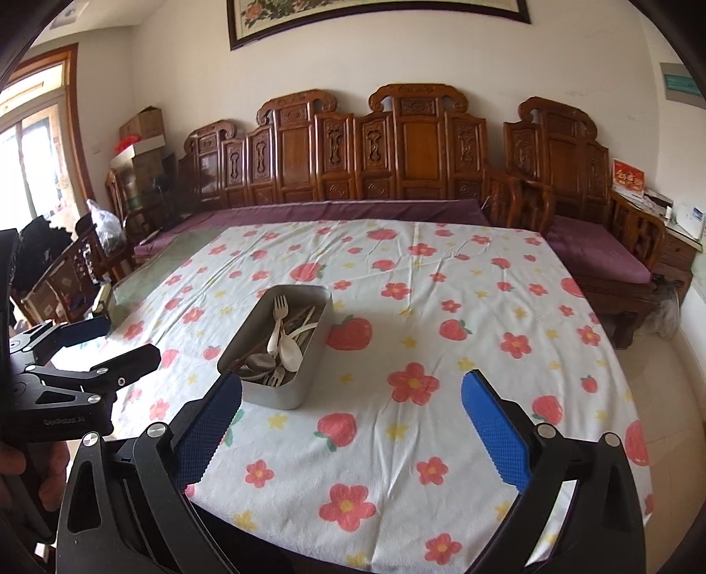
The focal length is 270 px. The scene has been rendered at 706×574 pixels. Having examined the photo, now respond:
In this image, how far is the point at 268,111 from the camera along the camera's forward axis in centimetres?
130.1

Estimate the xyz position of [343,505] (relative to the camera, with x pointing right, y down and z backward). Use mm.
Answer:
(-9, 217, -223)

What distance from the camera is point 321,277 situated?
0.583 m

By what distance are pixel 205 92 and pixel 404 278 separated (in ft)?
6.427

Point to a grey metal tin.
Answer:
[319, 316]

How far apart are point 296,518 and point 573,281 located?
0.687 m

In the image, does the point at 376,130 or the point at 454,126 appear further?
the point at 376,130

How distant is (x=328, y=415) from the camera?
0.319 m

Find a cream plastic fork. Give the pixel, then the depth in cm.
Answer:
[277,322], 43.3 cm

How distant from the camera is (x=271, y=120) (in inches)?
52.49

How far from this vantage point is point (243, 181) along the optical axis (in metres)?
1.542

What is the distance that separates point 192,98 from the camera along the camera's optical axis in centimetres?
132.8

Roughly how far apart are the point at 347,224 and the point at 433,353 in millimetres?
537

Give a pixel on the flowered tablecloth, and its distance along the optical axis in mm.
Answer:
[441, 309], 458 mm

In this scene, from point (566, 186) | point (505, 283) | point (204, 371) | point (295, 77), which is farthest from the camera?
point (295, 77)

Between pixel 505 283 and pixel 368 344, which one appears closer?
pixel 368 344

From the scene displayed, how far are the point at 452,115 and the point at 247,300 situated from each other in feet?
4.264

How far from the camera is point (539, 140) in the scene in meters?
0.979

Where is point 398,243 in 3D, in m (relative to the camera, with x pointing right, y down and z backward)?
(0.120, -0.139, -0.678)

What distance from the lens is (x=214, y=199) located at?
1.650m
